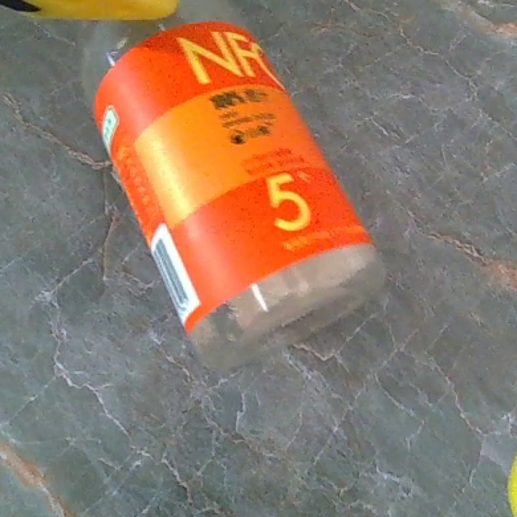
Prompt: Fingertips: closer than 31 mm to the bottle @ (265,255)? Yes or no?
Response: No

